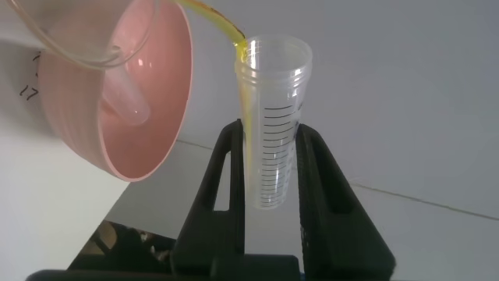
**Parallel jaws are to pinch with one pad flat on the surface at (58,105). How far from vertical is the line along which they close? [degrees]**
Around 71°

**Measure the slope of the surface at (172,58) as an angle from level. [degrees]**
Around 66°

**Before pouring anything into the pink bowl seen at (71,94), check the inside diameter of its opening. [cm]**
Around 14 cm

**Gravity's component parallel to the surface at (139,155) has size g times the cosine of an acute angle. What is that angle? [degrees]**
Around 19°

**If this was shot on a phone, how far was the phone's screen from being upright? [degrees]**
Around 3°

